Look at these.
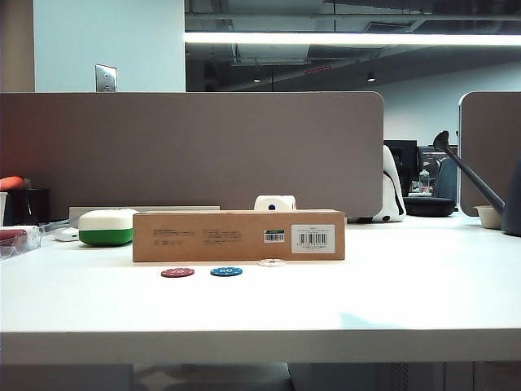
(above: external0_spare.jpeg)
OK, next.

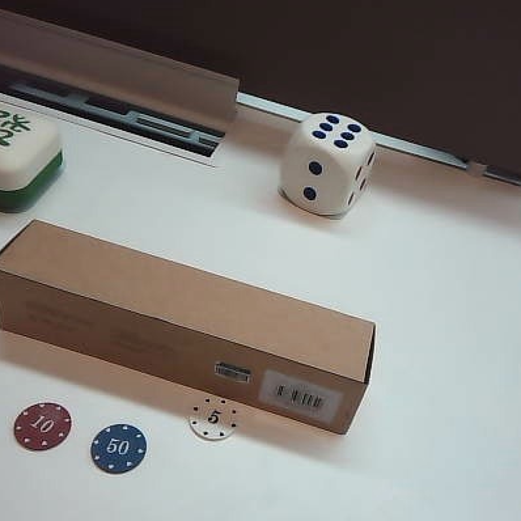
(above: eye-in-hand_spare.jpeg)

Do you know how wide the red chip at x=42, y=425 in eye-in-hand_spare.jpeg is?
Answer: Looks like 0.040 metres.
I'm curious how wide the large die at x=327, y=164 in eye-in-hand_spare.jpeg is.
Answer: 0.098 metres or so.
